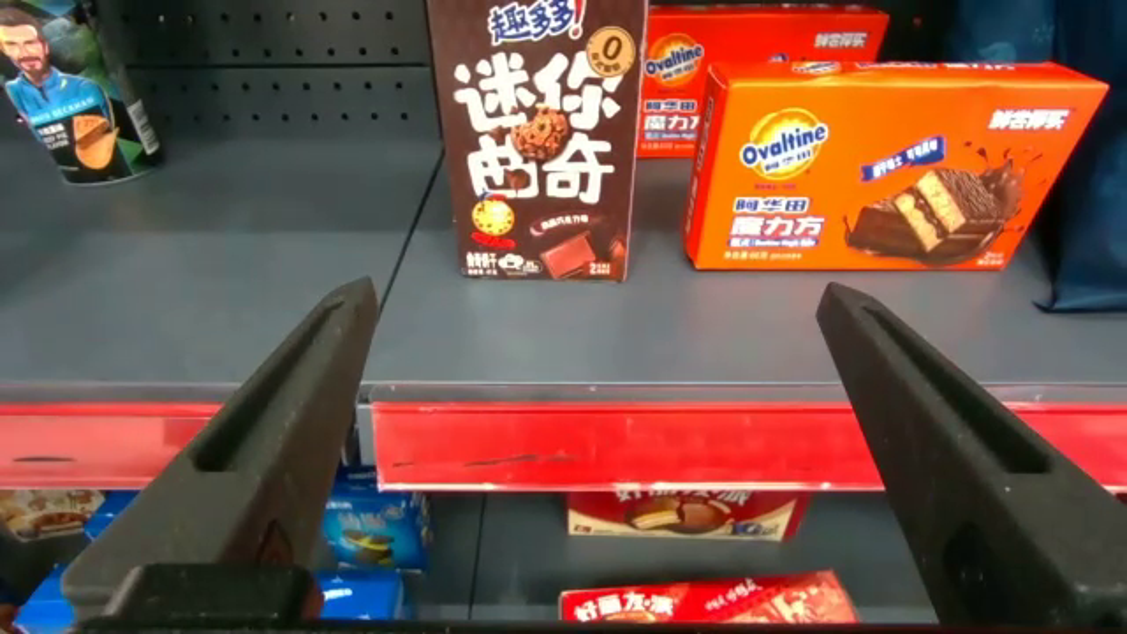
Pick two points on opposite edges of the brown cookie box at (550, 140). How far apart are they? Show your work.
True span ≈ 8.6 cm
Endpoints: (444, 140), (634, 140)
Span in pixels = 634 - 444 = 190 px
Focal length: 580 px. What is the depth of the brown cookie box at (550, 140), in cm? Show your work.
Distance from the camera = focal length * true span / span in pixels = 580 * 8.6 / 190 = 26.3 cm
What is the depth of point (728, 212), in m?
0.297
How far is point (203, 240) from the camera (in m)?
0.346
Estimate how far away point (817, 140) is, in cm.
27.3
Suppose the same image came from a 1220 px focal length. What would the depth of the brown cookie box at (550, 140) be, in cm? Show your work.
Distance from the camera = focal length * true span / span in pixels = 1220 * 8.6 / 190 = 55.2 cm
